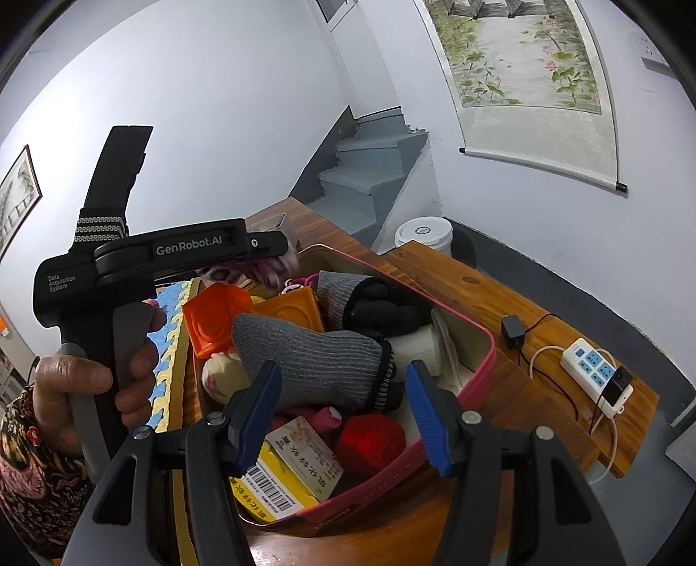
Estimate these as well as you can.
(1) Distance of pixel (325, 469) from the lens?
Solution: 120 millimetres
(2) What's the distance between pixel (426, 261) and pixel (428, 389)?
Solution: 816 millimetres
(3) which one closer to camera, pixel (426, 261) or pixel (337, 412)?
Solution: pixel (337, 412)
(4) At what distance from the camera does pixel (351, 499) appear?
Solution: 105 millimetres
